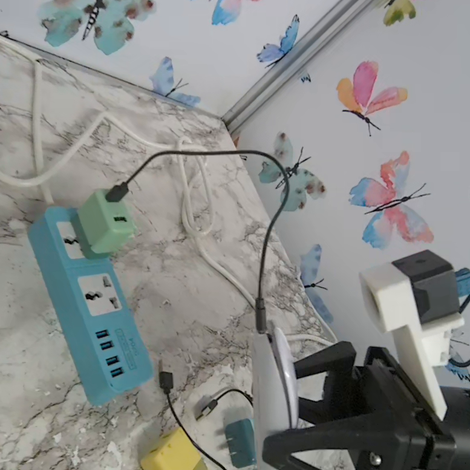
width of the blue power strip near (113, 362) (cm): 5.6
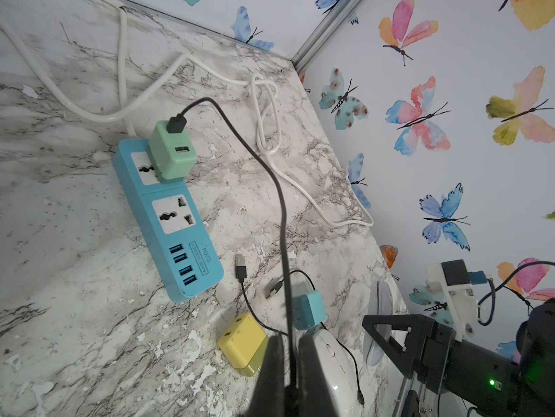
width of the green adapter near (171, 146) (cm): 4.1
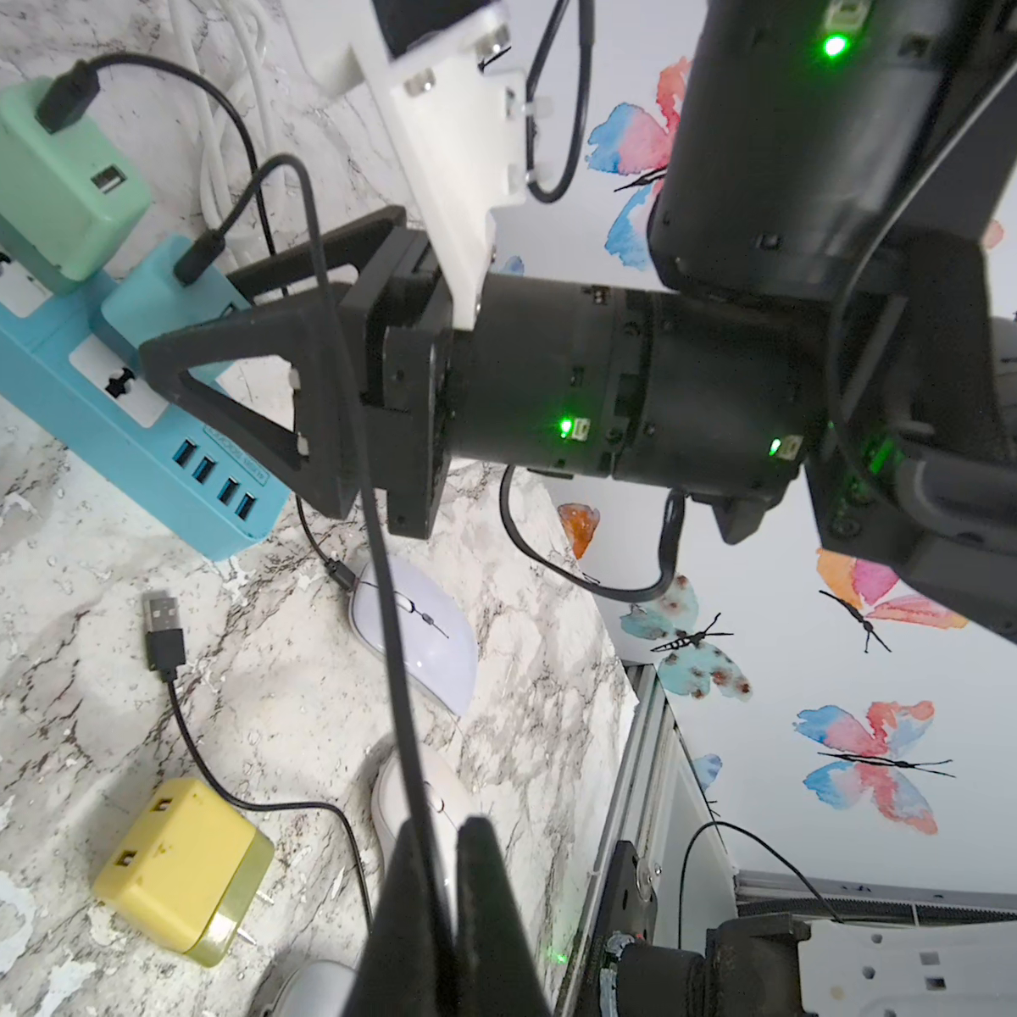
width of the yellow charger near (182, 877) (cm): 4.9
